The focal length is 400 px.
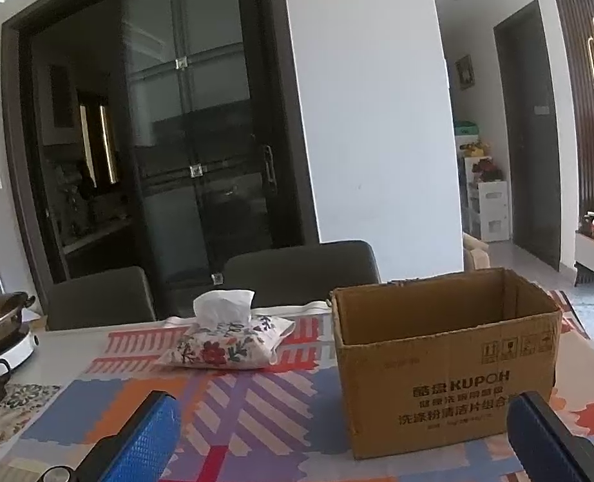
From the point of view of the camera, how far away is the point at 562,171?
2.327 m

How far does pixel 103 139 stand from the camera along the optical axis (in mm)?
3621

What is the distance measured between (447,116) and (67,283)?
4.854ft

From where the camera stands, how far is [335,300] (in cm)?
46.8

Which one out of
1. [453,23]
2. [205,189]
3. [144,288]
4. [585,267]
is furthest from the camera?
[453,23]

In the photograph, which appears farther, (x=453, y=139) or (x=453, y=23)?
(x=453, y=23)

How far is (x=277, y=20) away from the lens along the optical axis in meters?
1.419

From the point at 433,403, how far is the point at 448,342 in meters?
0.073

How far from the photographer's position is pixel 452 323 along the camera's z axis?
18.82 inches

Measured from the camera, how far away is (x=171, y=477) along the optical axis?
39.1 centimetres

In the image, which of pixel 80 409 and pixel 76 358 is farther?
pixel 76 358

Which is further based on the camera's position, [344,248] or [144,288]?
[144,288]

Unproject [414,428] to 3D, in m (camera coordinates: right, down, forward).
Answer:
(0.118, 0.192, 0.361)

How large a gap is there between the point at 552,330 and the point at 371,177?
1.257 metres

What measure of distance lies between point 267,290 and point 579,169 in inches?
91.42

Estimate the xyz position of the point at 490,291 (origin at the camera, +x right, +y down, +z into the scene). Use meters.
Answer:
(0.248, 0.062, 0.463)

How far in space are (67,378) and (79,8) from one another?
198.1cm

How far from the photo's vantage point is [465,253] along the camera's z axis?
161.6 centimetres

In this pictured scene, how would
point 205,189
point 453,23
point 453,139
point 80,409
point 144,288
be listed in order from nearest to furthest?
point 80,409 → point 144,288 → point 453,139 → point 205,189 → point 453,23

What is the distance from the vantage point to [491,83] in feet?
10.881

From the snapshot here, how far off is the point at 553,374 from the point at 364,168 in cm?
126.6

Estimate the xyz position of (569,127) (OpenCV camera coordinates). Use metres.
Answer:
(1.779, -0.817, 2.113)

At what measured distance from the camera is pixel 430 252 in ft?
5.185
